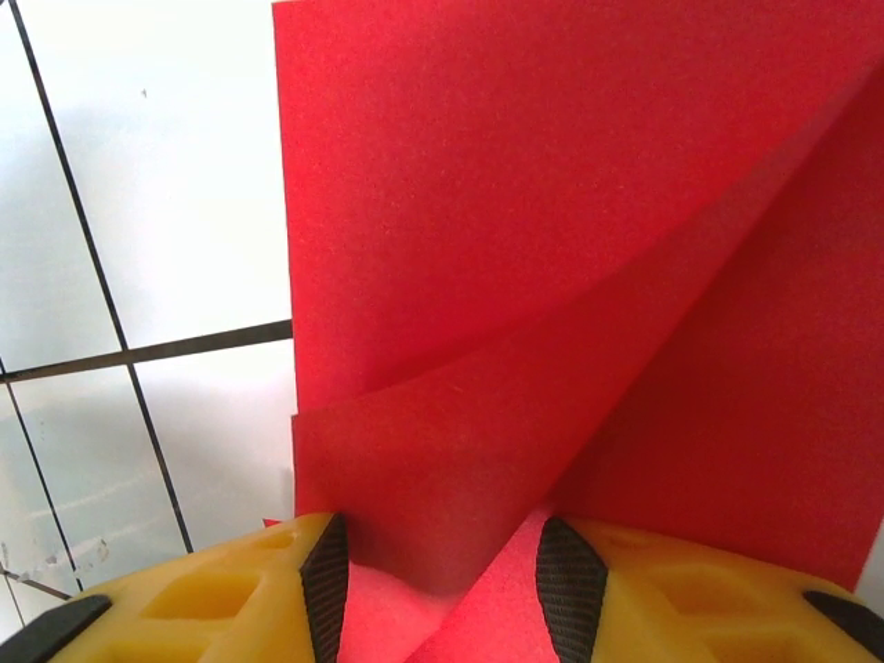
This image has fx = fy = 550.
Prompt: How long is a straight line from the fingertips to the sheet located at [553, 207]?
(a) 3 inches
(b) 2 inches
Response: (b)

